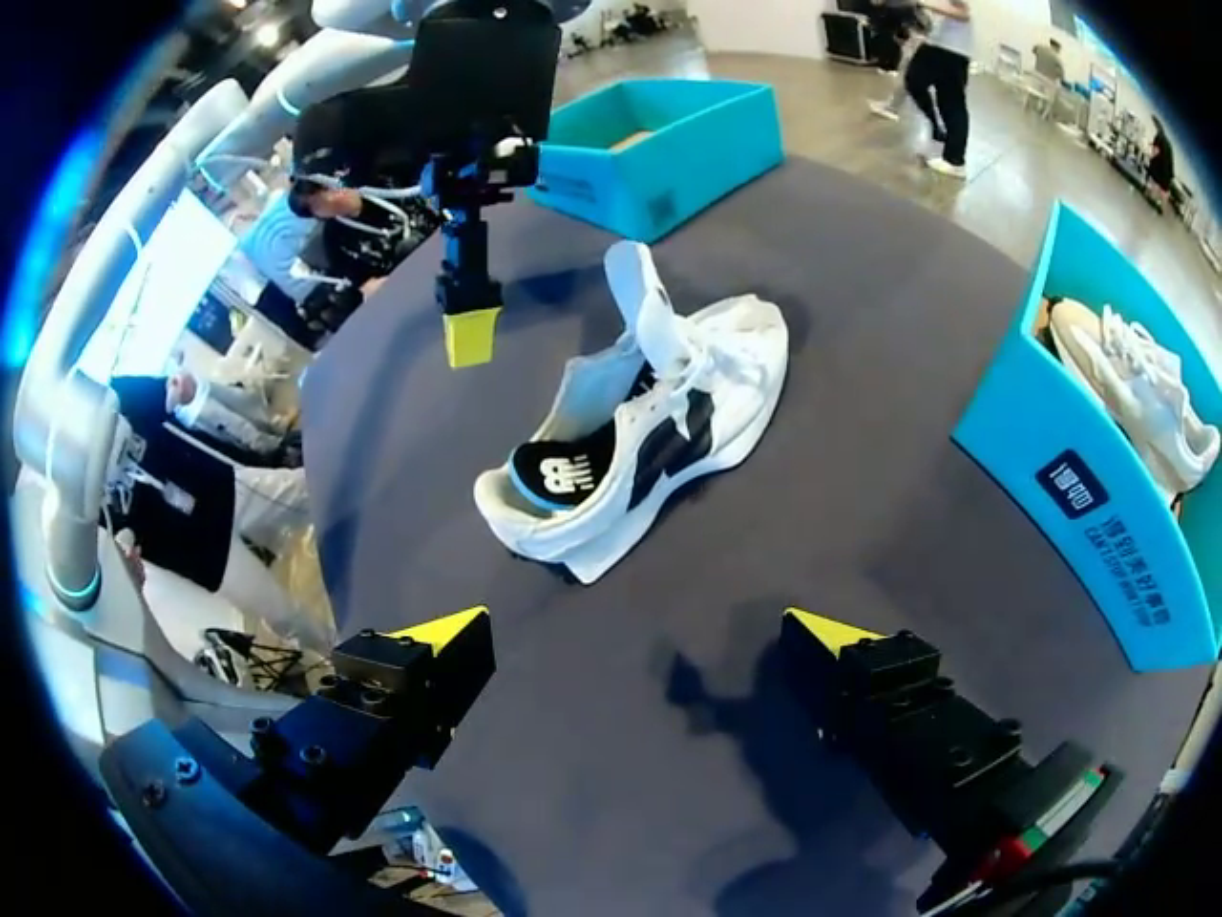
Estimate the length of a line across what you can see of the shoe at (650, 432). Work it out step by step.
Actual span ≈ 13.8 cm
Opposite edges: (562, 381), (718, 471)
Span in pixels = √((718 - 562)² + (471 - 381)²) = 180 px
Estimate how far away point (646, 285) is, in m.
0.20
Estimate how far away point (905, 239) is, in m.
0.35
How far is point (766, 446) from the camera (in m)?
0.32
